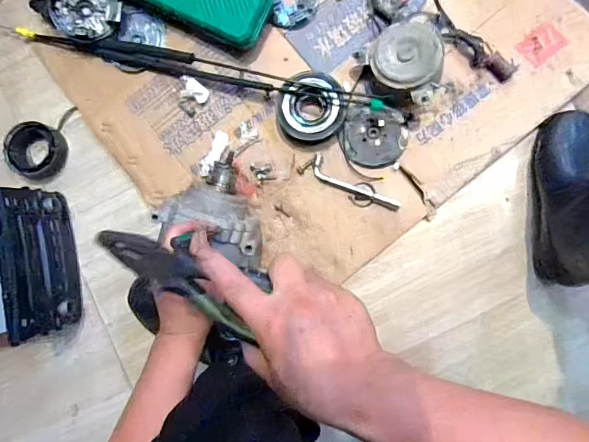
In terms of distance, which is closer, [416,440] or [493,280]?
[416,440]

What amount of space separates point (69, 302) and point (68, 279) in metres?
0.035

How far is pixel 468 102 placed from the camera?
61.1 centimetres

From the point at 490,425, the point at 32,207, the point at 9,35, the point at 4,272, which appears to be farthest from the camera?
the point at 9,35

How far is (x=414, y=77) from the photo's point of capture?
0.550 meters

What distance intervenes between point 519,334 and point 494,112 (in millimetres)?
331

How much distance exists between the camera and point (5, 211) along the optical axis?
558 millimetres

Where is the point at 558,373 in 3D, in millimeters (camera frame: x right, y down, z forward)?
(386, 221, 614)

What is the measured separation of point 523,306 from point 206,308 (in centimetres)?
50.6

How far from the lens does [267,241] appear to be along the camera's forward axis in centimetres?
63.9

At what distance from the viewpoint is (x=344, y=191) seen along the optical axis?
0.628 metres

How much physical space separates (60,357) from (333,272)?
0.440 metres

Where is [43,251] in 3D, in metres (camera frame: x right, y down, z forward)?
(-0.364, 0.043, 0.601)

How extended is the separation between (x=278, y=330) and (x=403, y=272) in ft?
1.250

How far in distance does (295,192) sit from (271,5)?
288 mm

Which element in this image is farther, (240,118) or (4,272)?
(240,118)

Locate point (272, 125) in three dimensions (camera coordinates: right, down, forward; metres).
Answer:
(-0.035, -0.152, 0.642)

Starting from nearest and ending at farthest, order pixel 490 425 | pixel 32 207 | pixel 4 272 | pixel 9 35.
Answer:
1. pixel 490 425
2. pixel 4 272
3. pixel 32 207
4. pixel 9 35

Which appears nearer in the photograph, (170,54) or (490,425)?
(490,425)

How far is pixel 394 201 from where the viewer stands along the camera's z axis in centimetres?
61.3

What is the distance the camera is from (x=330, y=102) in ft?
1.979

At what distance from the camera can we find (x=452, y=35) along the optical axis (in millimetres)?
601

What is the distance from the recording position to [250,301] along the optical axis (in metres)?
0.297
